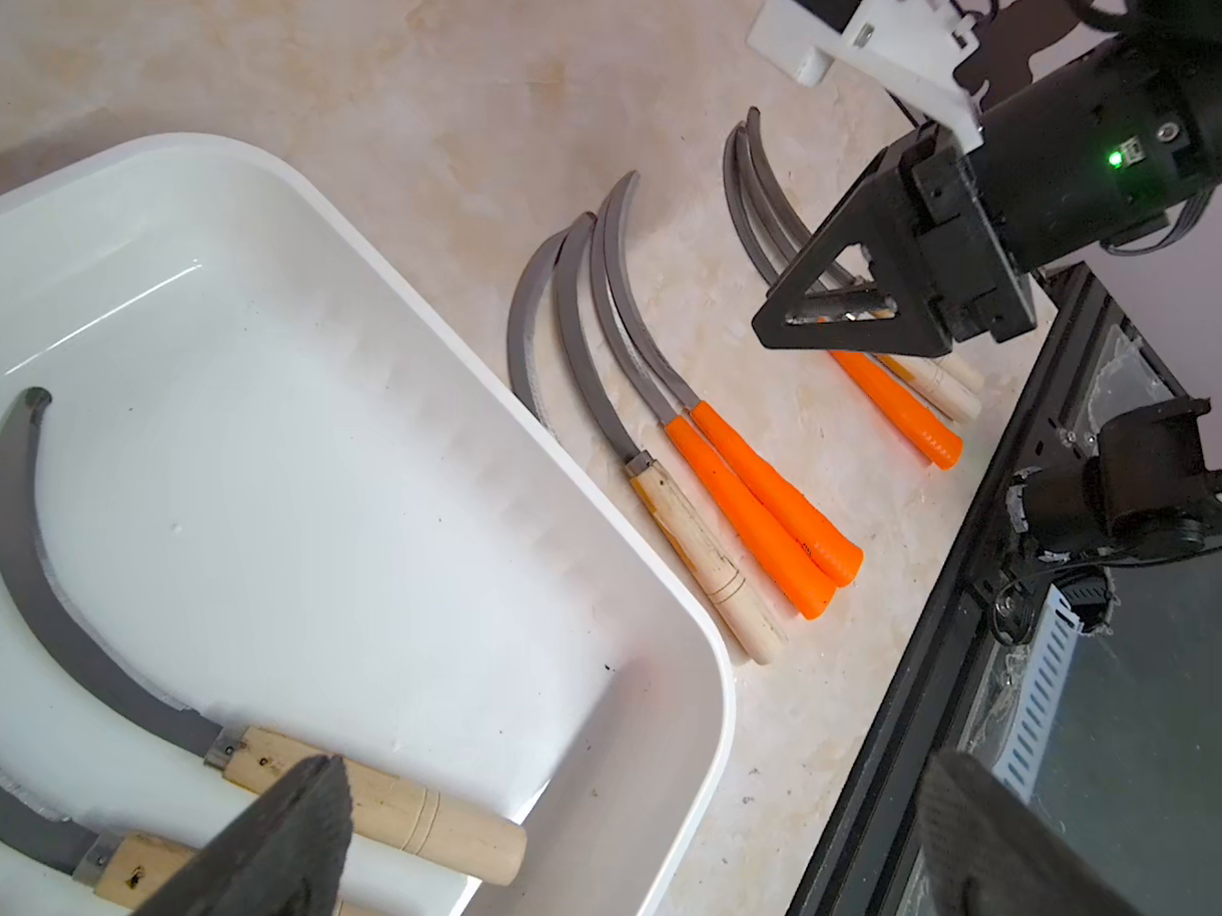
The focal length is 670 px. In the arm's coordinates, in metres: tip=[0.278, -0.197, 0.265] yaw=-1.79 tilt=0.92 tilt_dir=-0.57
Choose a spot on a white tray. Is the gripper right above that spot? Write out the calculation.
White tray: at (330, 538)
Where the gripper would land: (404, 726)
Offset right in the picture ≈ -0.043 m
Offset up in the picture ≈ 0.078 m
Picture right, in the arm's axes = (cos(yaw), sin(yaw)) = (cos(-1.79), sin(-1.79)) = (-0.217, -0.976)
Picture up, in the arm's axes = (-sin(yaw), cos(yaw)) = (0.976, -0.217)
Move = offset right * picture right + offset up * picture up = -0.043 * (-0.217, -0.976) + 0.078 * (0.976, -0.217) = (0.085, 0.025) m
Target = tip + move = (0.278, -0.197) + (0.085, 0.025) = (0.363, -0.172) m
Length of the move = sqrt(0.085^2 + 0.025^2) = 0.089 m
Lined up (within 0.02 m)? 0.089 >= 0.02, so no
